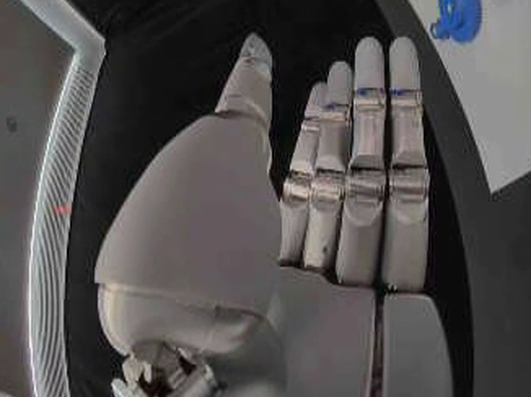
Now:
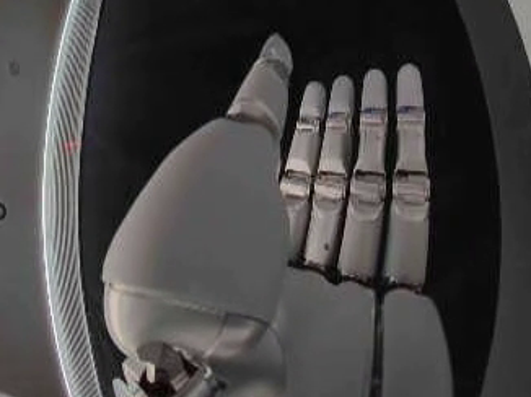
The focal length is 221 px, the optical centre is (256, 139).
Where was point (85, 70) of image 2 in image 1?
[80, 137]
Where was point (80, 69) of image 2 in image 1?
[75, 135]
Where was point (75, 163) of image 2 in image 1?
[65, 228]
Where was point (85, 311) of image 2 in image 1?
[68, 381]
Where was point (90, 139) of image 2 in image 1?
[81, 206]
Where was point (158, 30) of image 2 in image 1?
[154, 110]
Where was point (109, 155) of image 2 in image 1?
[101, 226]
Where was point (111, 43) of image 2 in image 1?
[107, 114]
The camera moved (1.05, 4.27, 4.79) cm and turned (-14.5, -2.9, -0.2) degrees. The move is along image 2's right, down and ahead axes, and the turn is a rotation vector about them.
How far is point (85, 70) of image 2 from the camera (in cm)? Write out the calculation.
In image 1: (80, 137)
Lens distortion: too large to triangulate
Depth ~ 129.3 cm
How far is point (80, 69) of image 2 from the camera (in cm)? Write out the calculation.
In image 1: (75, 135)
Lens distortion: too large to triangulate
Depth ~ 125.9 cm
